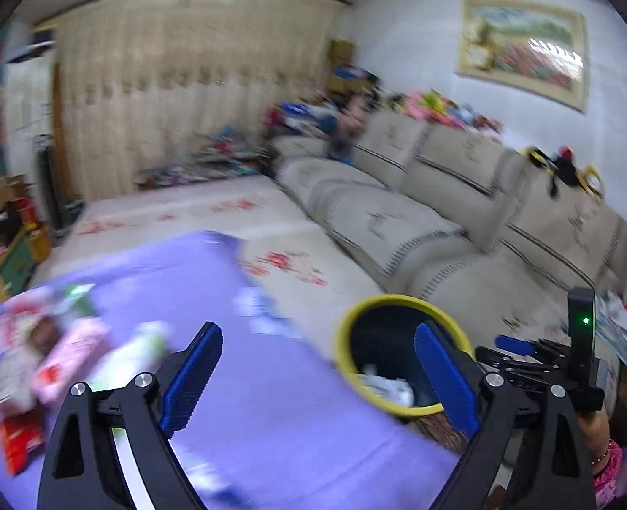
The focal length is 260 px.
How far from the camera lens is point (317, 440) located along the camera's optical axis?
0.660ft

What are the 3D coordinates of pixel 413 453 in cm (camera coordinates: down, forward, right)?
(19.9, 19.0, 10.1)

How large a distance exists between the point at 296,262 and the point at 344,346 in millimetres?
964

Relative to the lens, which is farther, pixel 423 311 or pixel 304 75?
pixel 304 75

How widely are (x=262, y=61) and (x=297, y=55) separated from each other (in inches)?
15.18

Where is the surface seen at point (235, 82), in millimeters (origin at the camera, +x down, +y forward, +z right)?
(-1745, 2126, -794)

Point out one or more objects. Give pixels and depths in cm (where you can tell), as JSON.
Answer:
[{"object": "pink sleeve", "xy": [613, 464]}, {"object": "bin", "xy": [402, 302], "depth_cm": 45.3}]

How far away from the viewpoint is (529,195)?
0.964 meters

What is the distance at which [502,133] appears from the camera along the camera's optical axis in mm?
1205

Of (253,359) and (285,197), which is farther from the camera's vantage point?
(285,197)

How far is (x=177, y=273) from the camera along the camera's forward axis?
1.152ft

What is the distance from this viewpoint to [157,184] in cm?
200.1

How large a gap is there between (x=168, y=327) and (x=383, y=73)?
8.621 ft

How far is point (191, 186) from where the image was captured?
2061mm

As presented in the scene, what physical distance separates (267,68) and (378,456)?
2936mm

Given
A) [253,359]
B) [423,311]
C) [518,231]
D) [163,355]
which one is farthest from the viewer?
[518,231]

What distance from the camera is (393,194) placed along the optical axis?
1491 millimetres

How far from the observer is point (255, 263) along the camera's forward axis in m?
1.262
